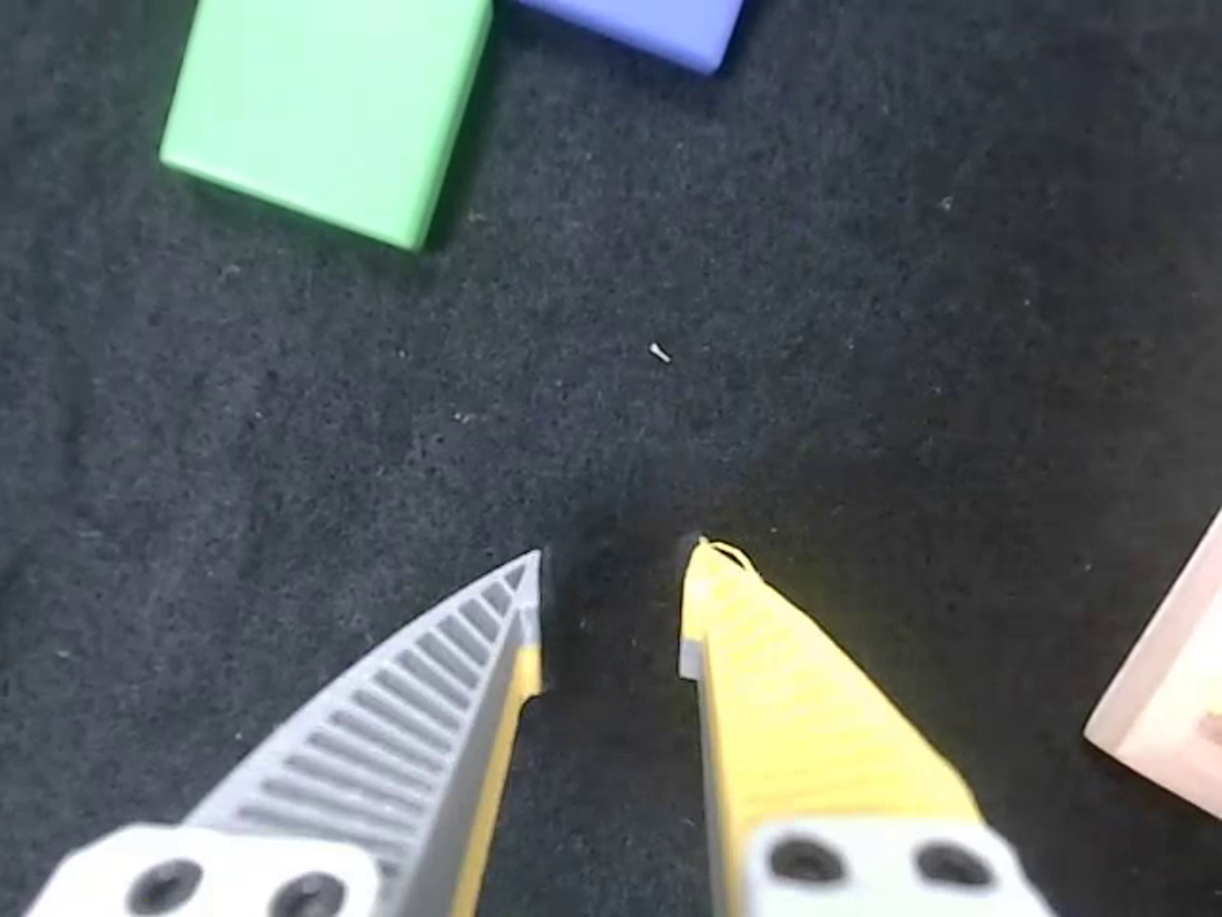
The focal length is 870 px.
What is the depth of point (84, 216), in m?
0.125
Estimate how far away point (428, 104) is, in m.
0.119
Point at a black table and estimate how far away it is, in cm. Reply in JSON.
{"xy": [917, 287], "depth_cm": 13.4}
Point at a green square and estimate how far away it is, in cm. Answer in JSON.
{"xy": [327, 104], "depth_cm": 11.8}
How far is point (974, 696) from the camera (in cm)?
14.2
